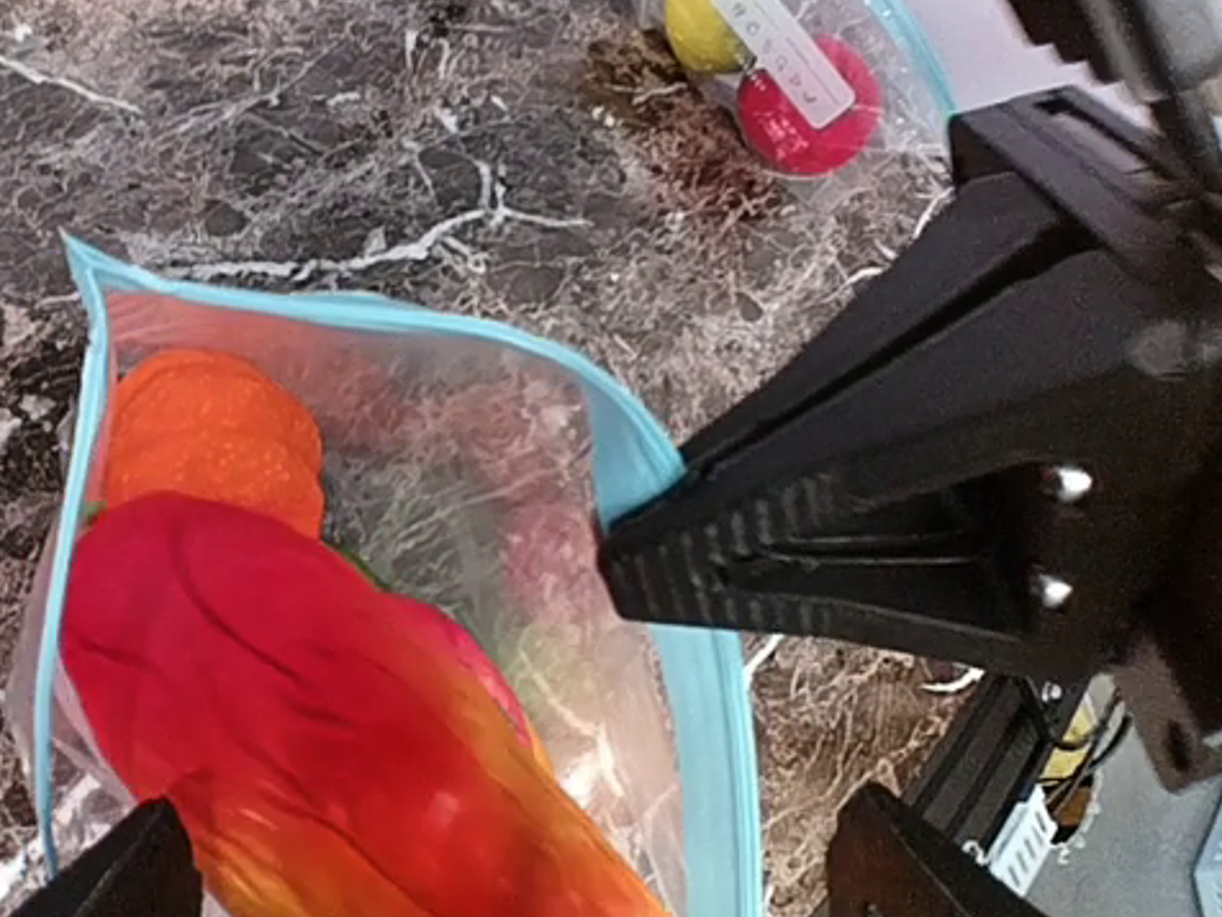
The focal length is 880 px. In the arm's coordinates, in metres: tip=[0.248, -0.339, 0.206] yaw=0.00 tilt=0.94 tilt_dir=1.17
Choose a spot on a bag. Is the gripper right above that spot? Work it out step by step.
Bag: at (771, 11)
Where the gripper would land: (465, 838)
Offset right in the image ≈ 0.203 m
Offset up in the image ≈ 0.338 m
Image right, in the arm's axes = (cos(yaw), sin(yaw)) = (cos(0.00), sin(0.00)) = (1.000, 0.000)
Image up, in the arm's axes = (-sin(yaw), cos(yaw)) = (0.000, 1.000)
Move = offset right × image right + offset up × image up = 0.203 × (1.000, 0.000) + 0.338 × (0.000, 1.000) = (0.203, 0.338) m
Target = tip + move = (0.248, -0.339) + (0.203, 0.338) = (0.451, -0.001) m
Distance to move = √(0.203² + 0.338²) = 0.394 m
Lined up (within 0.02 m)? 0.394 ≥ 0.02, so no
